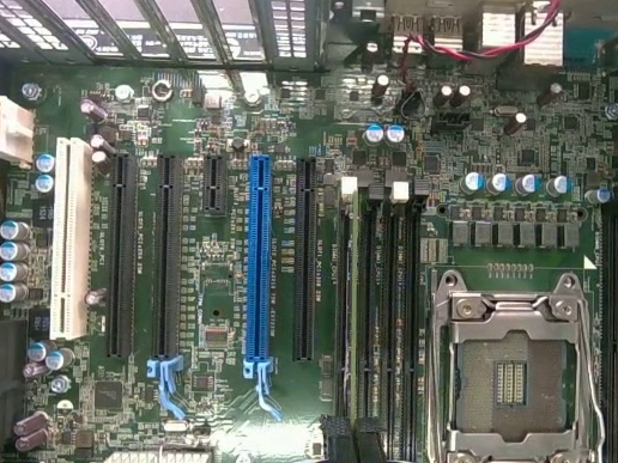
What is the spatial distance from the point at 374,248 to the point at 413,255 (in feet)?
0.061

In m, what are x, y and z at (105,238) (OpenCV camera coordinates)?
(-0.092, 0.003, 0.218)

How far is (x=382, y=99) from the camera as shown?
0.224 metres

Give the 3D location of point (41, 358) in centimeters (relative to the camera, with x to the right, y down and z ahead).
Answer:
(-11.7, 5.5, 20.6)

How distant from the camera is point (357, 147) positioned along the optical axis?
8.72 inches

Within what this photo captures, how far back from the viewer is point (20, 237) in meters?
0.214

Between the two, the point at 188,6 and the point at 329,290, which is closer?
the point at 188,6

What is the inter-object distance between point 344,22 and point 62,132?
0.137 m

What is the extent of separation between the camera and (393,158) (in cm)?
22.1

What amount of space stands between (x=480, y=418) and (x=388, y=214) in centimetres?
10.2

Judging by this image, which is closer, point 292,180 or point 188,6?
point 188,6

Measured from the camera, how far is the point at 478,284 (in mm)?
216

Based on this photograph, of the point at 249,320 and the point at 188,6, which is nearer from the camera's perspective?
the point at 188,6

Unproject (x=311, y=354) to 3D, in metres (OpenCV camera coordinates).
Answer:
(0.001, 0.056, 0.211)

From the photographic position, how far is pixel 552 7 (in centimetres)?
19.3

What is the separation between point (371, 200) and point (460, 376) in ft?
0.297

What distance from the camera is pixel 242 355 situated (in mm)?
213

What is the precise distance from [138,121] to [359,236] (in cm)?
11.5

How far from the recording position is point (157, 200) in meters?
0.217

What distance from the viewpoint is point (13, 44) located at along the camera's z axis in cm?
20.8

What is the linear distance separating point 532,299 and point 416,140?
0.301 ft
